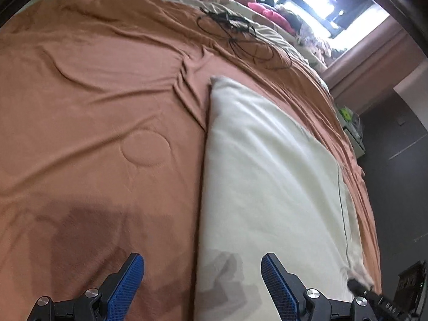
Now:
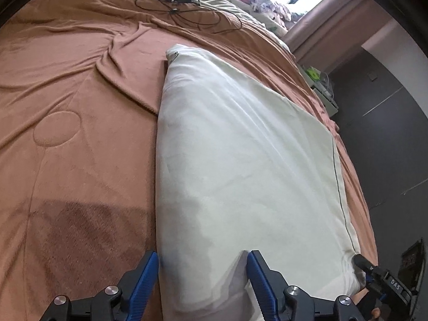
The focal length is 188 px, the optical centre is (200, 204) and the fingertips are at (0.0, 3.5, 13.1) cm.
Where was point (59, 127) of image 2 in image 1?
[150, 149]
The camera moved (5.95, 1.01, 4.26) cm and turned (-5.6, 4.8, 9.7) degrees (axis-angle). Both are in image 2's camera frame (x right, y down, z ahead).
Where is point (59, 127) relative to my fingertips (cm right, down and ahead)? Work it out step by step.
Same point in image 1: (150, 149)
Lens distortion: too large to triangulate
Depth by eye: about 13.1 cm
Right of the camera: about -13.6 cm
Down from the camera: about -7.4 cm
From the fingertips = (right, down, depth) - fingertips = (-13.6, -7.4, 13.1) - (0.0, 3.5, 13.1) = (-13.6, -10.9, 0.0) cm
Would closing now pinch that exact spot? no
